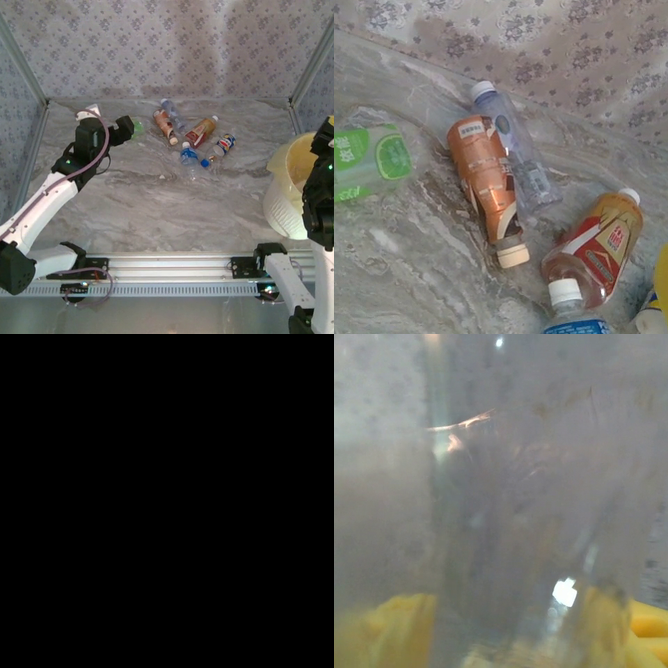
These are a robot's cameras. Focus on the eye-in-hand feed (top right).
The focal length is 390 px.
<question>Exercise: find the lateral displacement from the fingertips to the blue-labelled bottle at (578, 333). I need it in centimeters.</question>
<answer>Right: 10.5 cm.</answer>
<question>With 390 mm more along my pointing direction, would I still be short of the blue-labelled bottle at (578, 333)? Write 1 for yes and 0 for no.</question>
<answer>0</answer>
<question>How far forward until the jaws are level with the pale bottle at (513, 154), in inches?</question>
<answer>13.0 in.</answer>
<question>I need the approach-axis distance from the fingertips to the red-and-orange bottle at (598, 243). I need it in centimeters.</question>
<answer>24.8 cm.</answer>
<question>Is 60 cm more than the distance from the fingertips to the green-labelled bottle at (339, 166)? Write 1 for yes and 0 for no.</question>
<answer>1</answer>
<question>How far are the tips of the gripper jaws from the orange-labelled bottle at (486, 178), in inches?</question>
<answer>12.9 in.</answer>
